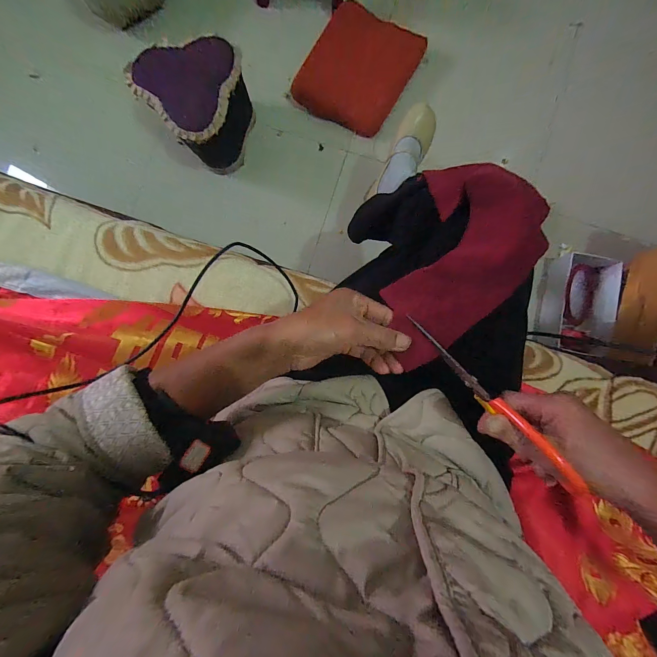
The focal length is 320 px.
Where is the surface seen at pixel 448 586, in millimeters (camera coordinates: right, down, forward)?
(46, 98, 121)

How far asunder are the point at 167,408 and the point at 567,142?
179.7 centimetres

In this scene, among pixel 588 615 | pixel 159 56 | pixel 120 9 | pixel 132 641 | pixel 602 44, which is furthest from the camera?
pixel 602 44

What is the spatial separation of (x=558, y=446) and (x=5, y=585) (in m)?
0.354

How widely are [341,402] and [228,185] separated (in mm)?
895

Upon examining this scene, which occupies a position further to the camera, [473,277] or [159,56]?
[159,56]

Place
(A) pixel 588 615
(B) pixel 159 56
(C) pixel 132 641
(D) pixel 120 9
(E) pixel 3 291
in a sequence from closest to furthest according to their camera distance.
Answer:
(C) pixel 132 641 < (A) pixel 588 615 < (E) pixel 3 291 < (B) pixel 159 56 < (D) pixel 120 9

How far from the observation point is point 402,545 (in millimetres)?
145

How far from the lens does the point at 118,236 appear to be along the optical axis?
559 mm

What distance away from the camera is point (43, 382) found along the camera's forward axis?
473 mm

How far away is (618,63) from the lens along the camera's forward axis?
3.844 ft

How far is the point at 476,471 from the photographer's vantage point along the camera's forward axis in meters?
0.323

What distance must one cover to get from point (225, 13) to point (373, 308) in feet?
4.129

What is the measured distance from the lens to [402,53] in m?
0.944

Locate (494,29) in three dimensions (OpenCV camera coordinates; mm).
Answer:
(556, -1002, 1065)

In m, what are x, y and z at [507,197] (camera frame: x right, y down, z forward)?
(0.186, -0.137, 0.332)

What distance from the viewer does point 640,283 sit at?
86.0cm

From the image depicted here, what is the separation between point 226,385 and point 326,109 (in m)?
1.050

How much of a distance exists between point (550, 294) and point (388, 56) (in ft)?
2.832

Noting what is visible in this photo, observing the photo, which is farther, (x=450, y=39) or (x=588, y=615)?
(x=450, y=39)

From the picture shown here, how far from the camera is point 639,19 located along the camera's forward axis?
3.667 ft

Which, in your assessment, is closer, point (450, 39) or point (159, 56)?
point (159, 56)

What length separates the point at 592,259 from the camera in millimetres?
971
